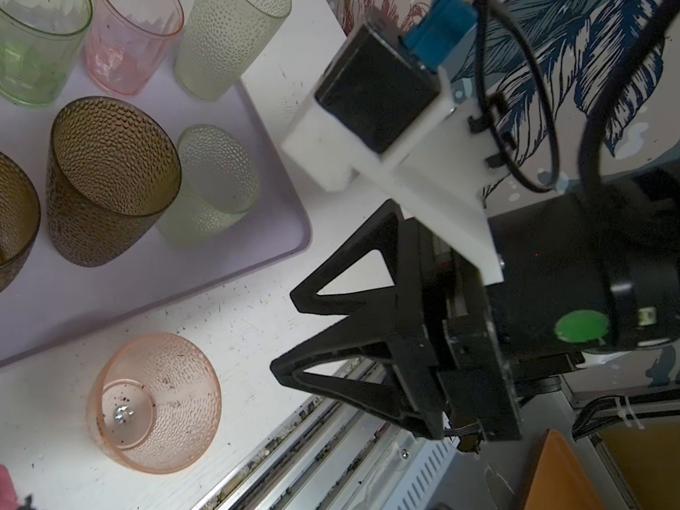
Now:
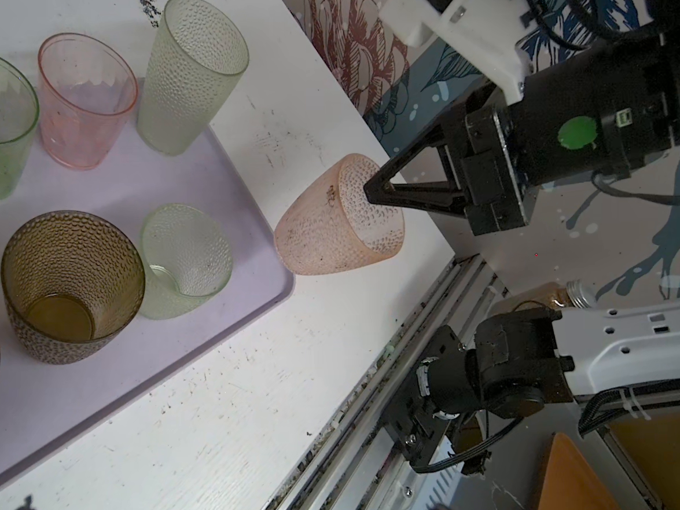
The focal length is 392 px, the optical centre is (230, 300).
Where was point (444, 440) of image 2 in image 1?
[442, 414]
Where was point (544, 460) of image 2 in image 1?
[537, 454]
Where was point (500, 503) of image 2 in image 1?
[492, 484]
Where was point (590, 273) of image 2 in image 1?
hidden
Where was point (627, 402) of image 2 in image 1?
[621, 410]
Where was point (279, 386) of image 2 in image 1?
[288, 333]
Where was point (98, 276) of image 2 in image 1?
[131, 183]
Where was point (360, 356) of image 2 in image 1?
hidden
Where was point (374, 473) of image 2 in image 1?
[373, 433]
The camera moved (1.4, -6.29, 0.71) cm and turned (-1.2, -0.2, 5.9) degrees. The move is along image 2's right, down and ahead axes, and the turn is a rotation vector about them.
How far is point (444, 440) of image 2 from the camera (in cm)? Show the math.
In image 1: (442, 414)
Lens distortion: small, but non-square pixels can throw off triangulation
Estimated depth ≈ 46.7 cm
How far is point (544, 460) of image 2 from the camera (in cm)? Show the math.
In image 1: (537, 454)
Lens distortion: small, but non-square pixels can throw off triangulation
Estimated depth ≈ 54.0 cm
